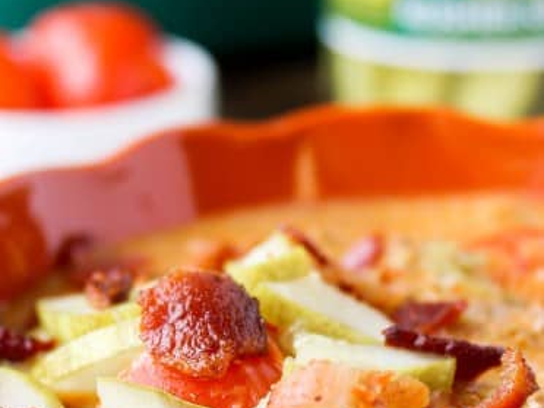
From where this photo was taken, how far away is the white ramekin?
~57.9cm.

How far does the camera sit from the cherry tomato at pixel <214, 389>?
~35.6cm.

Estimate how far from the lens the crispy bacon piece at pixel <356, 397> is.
~34.5cm.

